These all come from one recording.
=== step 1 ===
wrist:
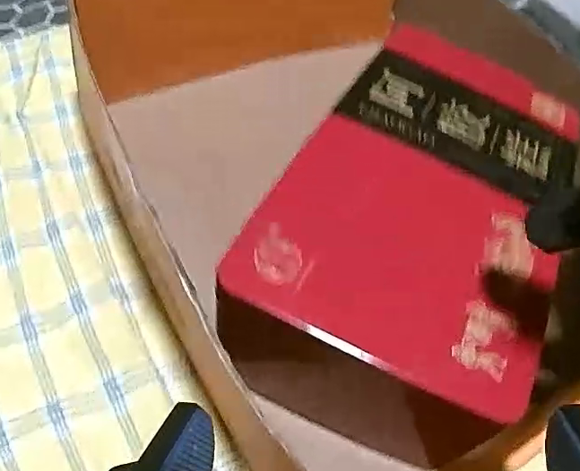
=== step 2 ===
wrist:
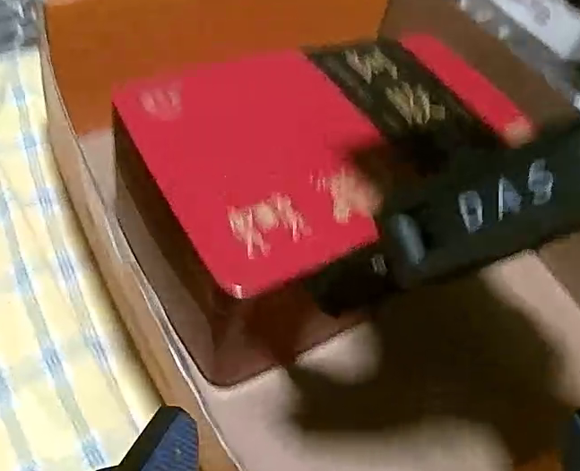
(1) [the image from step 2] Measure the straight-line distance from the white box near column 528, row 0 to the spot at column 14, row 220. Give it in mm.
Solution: 493 mm
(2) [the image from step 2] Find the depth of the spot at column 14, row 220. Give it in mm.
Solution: 270 mm
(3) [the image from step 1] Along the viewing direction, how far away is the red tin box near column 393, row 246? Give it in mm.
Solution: 211 mm
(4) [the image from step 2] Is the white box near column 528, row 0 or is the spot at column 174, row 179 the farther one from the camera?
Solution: the white box near column 528, row 0
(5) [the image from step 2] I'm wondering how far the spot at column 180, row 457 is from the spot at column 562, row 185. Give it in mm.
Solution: 101 mm
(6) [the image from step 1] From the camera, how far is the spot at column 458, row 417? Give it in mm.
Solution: 181 mm
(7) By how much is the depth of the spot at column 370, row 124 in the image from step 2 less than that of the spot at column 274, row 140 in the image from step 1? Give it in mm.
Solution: 91 mm
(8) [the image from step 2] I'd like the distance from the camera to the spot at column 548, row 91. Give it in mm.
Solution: 288 mm
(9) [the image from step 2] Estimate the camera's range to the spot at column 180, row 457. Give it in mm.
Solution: 104 mm
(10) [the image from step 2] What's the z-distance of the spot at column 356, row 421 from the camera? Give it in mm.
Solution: 239 mm
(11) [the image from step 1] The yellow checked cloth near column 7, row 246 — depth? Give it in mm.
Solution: 267 mm
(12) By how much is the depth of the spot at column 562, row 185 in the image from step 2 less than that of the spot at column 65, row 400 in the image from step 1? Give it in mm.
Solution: 110 mm
